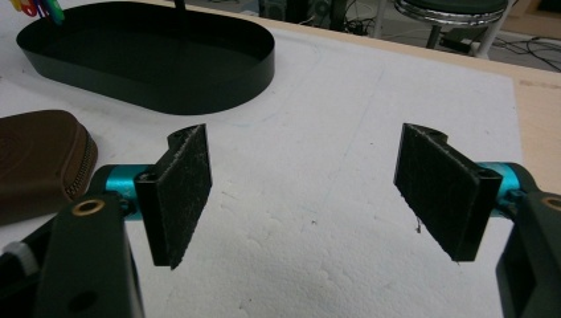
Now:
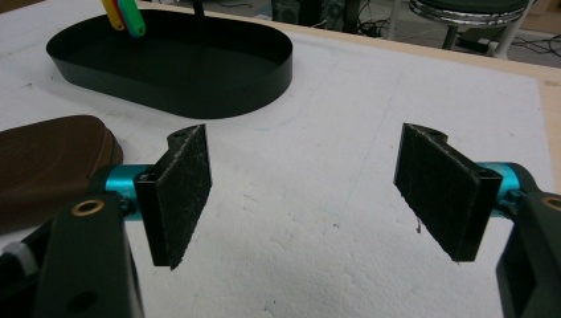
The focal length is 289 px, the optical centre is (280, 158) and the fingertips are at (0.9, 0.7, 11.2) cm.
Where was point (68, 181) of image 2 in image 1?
[36, 178]
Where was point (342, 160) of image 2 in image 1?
[321, 157]
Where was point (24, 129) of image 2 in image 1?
out of view
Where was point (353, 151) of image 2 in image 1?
[334, 148]
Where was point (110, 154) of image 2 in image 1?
[83, 150]
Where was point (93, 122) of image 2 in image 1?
[65, 117]
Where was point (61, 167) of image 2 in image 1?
[29, 164]
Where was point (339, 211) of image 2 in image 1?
[317, 208]
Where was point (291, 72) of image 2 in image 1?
[273, 68]
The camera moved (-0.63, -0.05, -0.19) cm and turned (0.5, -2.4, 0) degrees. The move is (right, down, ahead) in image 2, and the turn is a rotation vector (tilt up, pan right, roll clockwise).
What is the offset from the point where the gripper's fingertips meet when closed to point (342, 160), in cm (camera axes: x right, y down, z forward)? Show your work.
Match in image 1: (321, 157)
Lens distortion: small
With the camera's turn undone = (321, 157) rotated by (-0.5, 2.4, 0) degrees = (333, 160)
Parallax in x = 333 − 342 = -9 px, too small to triangulate
Estimated depth ≈ 21.8 cm
Right of the camera = (x − centre x) × depth ÷ focal length = (342 − 280) × 21.8 ÷ 289 = 4.7 cm
Down from the camera = (y − centre y) × depth ÷ focal length = (160 − 158) × 21.8 ÷ 289 = 0.2 cm
Offset = (right, down, depth) − fingertips = (4.7, 0.2, 21.8) − (0.9, 0.7, 11.2) = (3.8, -0.5, 10.6) cm
Between the fingers? no
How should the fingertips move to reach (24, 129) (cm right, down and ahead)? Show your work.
Match in image 1: out of view, so can't triangulate
Estimated depth ≈ 21.5 cm
Right of the camera ≈ -19.3 cm
Down from the camera ≈ -2.2 cm
Offset = (right, down, depth) − fingertips = (-19.3, -2.2, 21.5) − (0.9, 0.7, 11.2) = (-20.2, -2.9, 10.3) cm
Between the fingers? no
